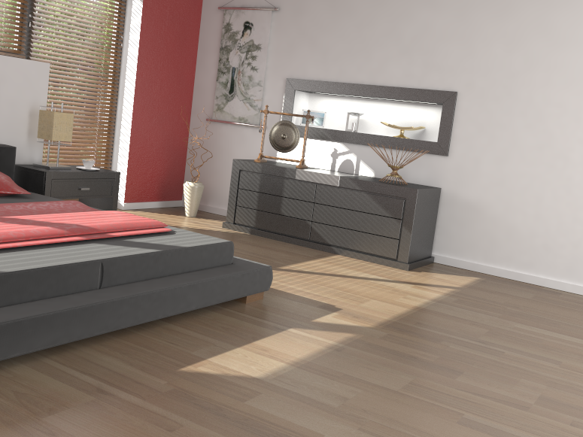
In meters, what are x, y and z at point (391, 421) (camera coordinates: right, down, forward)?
(0.34, 0.69, 2.31)

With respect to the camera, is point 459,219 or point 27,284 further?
point 459,219

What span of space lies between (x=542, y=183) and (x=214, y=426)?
364 centimetres

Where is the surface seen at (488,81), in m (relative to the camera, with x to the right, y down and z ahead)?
(1.51, -1.05, 5.10)

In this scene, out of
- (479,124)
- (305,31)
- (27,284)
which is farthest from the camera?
(305,31)

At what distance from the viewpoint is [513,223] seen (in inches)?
199

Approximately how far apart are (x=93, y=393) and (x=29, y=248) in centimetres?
87

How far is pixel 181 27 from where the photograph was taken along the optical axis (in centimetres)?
634

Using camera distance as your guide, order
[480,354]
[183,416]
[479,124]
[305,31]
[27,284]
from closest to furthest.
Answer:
[183,416] → [27,284] → [480,354] → [479,124] → [305,31]

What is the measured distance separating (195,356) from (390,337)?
40.9 inches

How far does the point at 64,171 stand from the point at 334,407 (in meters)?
3.21

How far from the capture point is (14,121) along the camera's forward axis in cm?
490

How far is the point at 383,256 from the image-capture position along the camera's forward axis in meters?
5.06

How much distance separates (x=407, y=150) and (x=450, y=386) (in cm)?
255

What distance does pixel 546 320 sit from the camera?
13.0 feet

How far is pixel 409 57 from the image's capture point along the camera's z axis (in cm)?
542

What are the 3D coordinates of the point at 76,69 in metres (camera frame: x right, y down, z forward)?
(-1.83, -1.27, 5.63)

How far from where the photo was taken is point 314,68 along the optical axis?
590 cm

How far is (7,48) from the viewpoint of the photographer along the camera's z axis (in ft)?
16.6

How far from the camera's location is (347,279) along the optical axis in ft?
14.4

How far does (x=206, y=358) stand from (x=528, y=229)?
3.18 metres

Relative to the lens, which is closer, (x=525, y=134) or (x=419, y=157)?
(x=525, y=134)

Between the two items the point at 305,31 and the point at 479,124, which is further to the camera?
the point at 305,31
